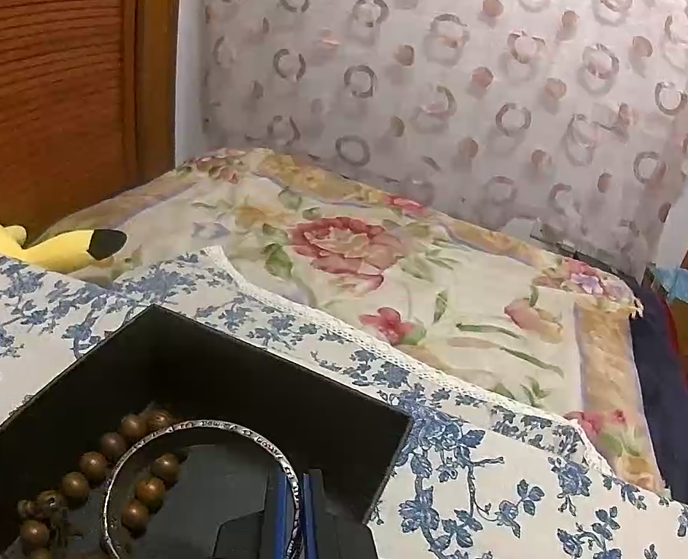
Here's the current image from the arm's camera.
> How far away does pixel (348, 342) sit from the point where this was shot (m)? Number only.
0.698
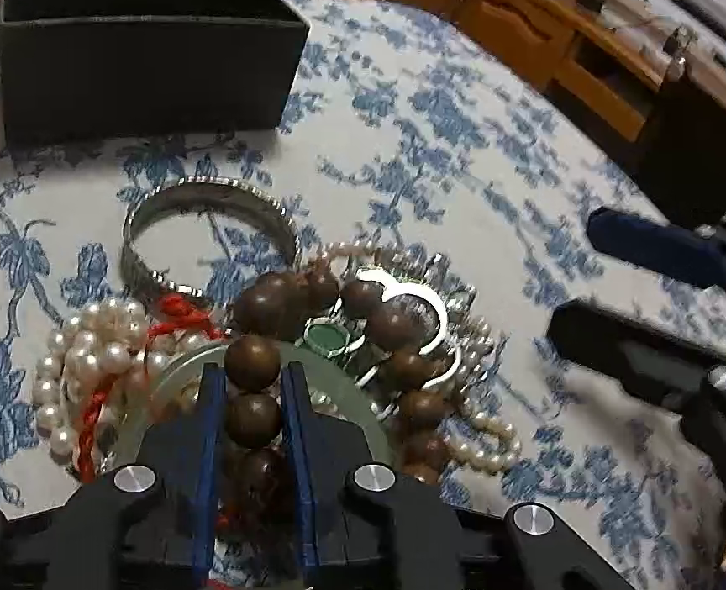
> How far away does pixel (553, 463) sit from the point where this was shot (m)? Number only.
0.178
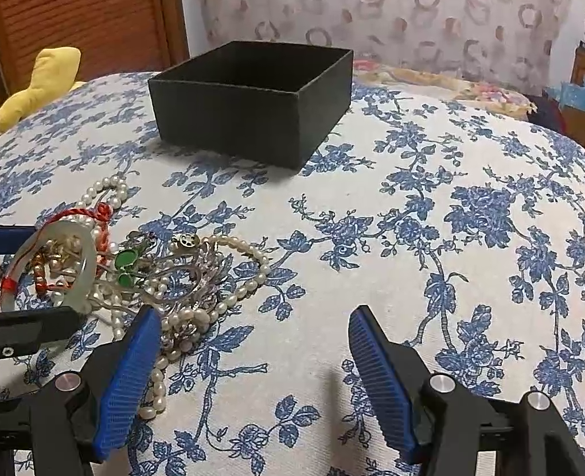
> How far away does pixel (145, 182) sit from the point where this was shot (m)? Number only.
0.237
